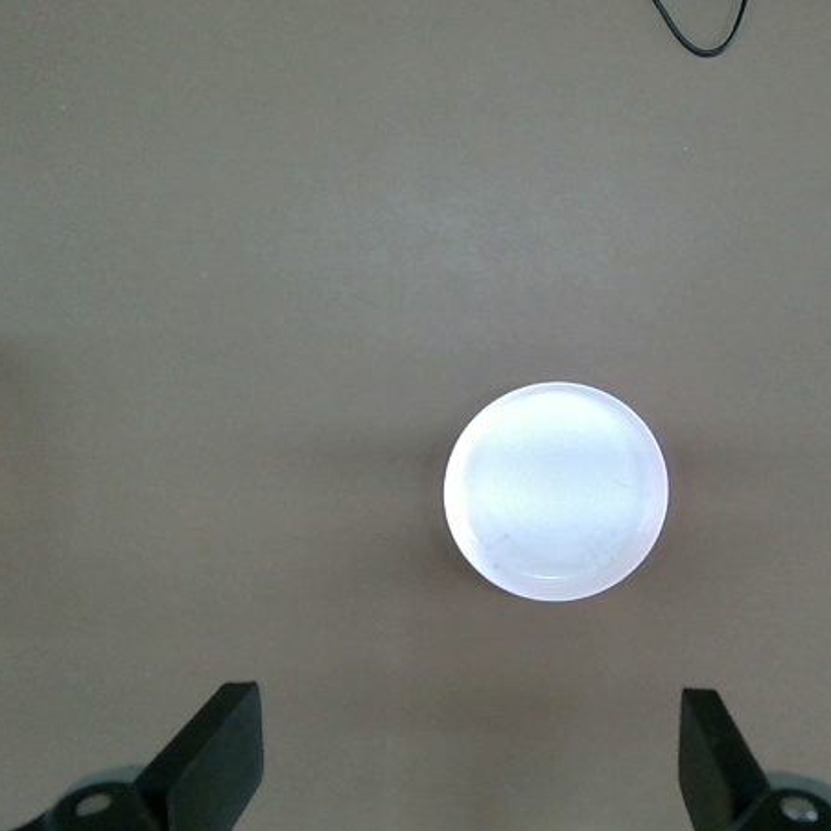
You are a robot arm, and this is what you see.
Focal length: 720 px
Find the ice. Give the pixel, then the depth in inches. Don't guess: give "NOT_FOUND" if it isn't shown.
NOT_FOUND
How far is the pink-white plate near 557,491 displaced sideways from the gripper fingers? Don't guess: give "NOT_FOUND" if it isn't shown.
right: 1.7 inches
